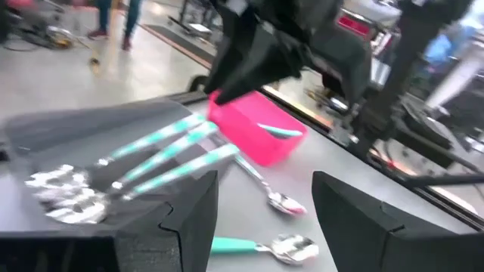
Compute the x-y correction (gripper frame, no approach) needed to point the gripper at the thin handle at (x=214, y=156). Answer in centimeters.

4.5 to the left / 6.0 down

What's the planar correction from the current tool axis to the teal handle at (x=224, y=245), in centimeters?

3.3 to the left / 14.8 down

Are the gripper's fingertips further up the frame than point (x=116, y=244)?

yes

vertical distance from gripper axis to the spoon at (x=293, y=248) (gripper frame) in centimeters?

18.3 down

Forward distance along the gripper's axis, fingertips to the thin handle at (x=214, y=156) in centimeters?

16.3

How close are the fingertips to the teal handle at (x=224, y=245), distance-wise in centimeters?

19.1

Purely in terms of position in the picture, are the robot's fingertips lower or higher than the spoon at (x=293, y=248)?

higher

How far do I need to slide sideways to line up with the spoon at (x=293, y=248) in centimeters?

5.1 to the right

